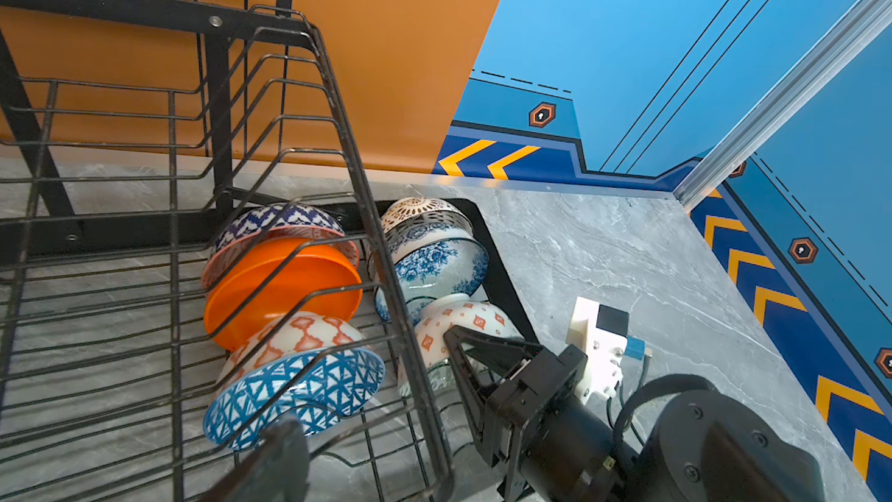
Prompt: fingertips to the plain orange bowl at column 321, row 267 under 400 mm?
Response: yes

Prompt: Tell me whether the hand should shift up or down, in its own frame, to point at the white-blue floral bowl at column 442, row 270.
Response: down

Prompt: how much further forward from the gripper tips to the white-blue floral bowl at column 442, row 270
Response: about 321 mm

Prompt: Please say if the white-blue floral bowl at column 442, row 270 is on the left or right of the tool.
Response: left

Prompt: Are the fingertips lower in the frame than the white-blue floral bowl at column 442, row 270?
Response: yes

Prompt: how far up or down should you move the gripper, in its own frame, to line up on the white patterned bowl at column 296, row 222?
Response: 62 mm down

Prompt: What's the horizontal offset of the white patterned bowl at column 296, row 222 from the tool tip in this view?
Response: 160 mm left

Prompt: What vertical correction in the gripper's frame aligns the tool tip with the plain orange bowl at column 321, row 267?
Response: 94 mm down

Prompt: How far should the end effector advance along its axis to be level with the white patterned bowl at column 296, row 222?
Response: about 222 mm

